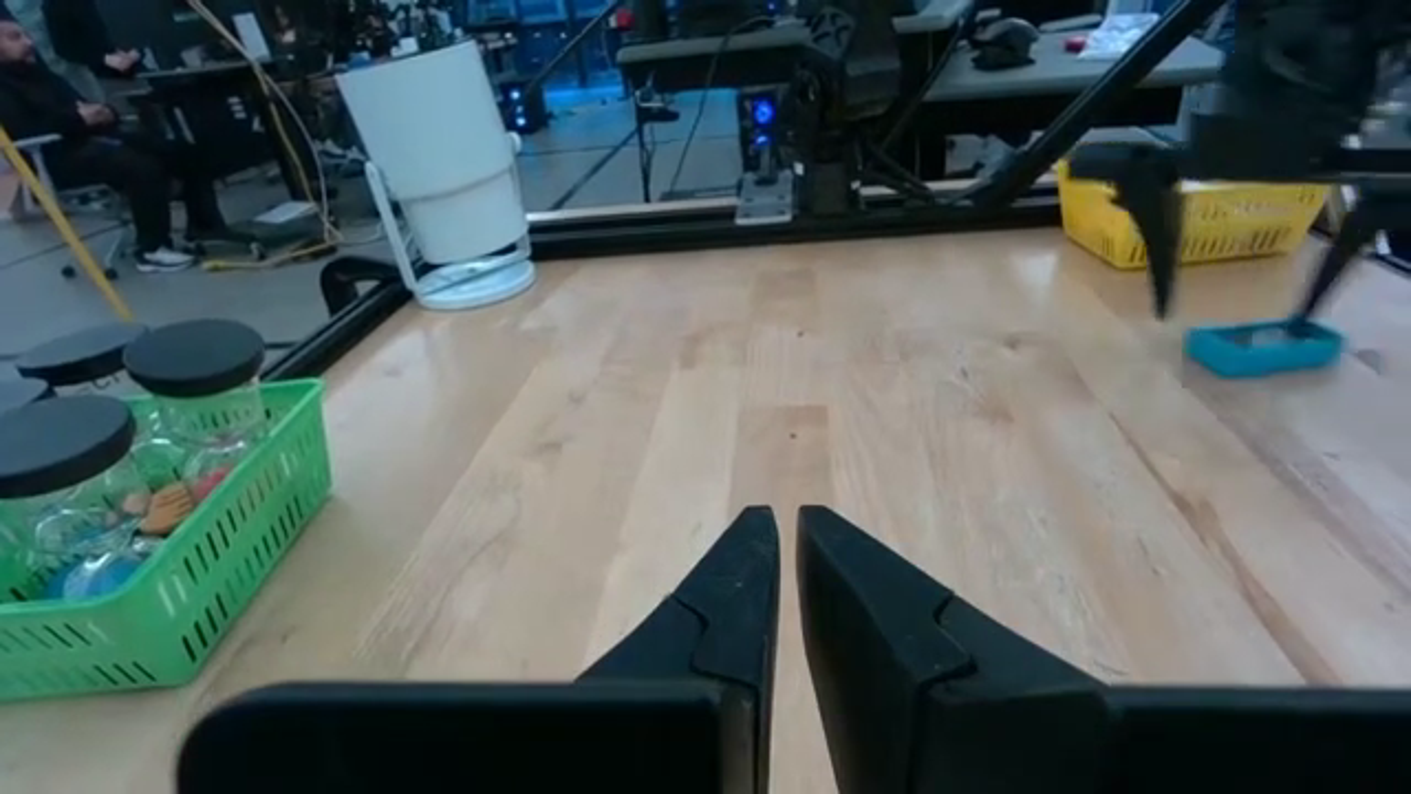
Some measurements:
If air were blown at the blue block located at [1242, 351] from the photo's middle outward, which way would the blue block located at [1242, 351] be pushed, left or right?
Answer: Right.
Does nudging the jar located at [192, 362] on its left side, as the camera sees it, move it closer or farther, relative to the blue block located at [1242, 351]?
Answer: Closer.
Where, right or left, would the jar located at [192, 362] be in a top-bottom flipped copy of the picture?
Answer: Left.
